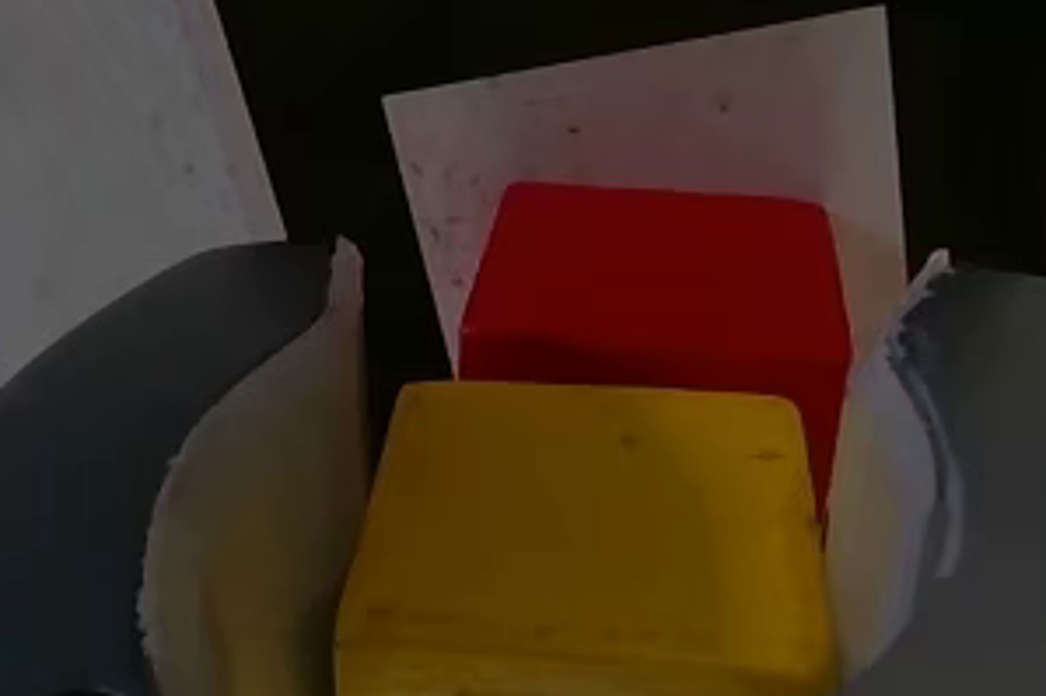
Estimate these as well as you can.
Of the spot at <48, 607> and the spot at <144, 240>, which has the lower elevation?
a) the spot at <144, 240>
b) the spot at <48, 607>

a) the spot at <144, 240>

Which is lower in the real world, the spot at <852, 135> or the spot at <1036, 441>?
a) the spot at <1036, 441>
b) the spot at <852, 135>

b) the spot at <852, 135>

